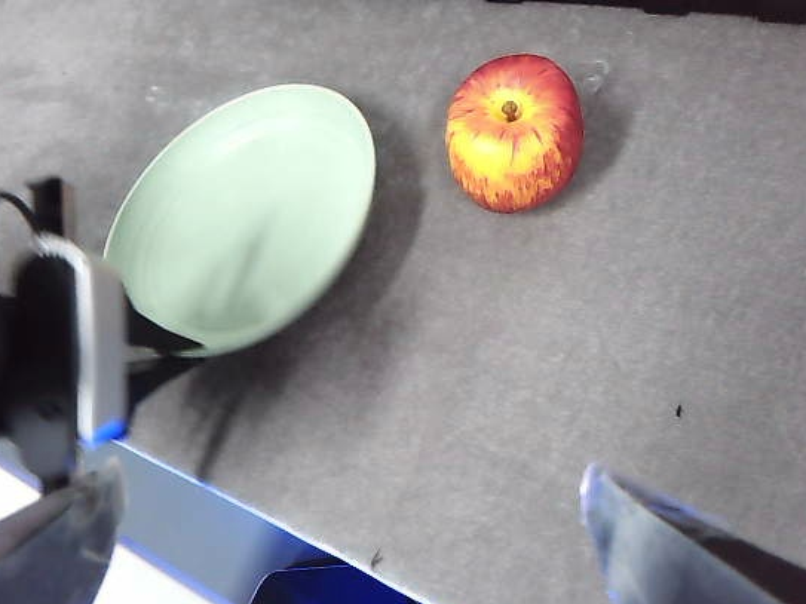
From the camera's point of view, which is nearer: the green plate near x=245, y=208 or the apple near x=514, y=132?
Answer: I'd say the apple.
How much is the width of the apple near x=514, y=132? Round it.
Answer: Approximately 7 cm.
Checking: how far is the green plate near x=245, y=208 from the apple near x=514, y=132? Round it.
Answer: Around 20 cm.
